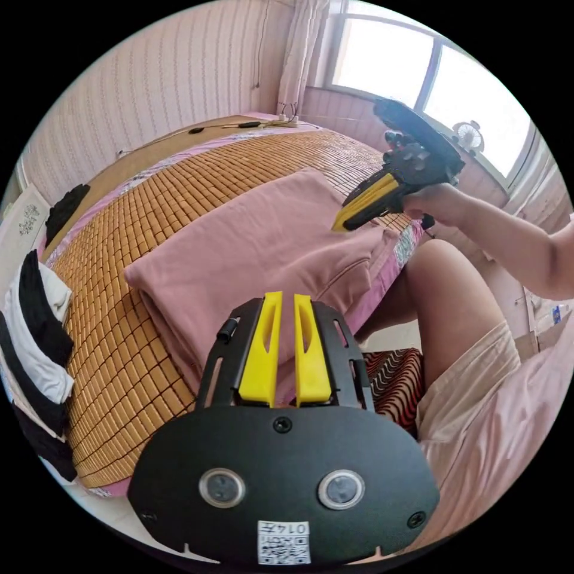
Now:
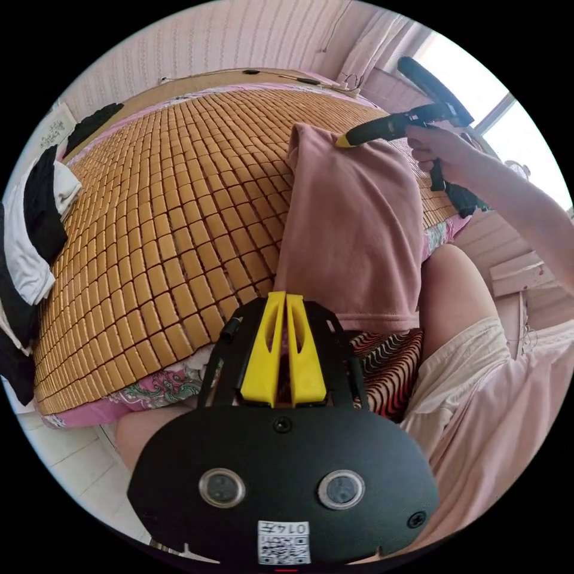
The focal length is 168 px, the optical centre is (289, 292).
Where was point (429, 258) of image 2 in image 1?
[403, 272]
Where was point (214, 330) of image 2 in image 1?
hidden
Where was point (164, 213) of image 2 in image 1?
[148, 319]
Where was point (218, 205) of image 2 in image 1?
hidden
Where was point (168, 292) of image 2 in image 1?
[171, 386]
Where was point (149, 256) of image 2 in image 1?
[148, 360]
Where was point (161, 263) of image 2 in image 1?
[159, 364]
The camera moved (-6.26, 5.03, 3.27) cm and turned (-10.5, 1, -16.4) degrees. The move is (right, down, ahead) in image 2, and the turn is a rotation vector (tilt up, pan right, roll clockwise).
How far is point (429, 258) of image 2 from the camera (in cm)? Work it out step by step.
Match in image 1: (403, 272)
Lens distortion: too large to triangulate
Estimated depth ~ 34.3 cm
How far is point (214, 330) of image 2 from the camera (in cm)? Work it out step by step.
Match in image 1: hidden, so can't triangulate
Estimated depth ~ 17.7 cm
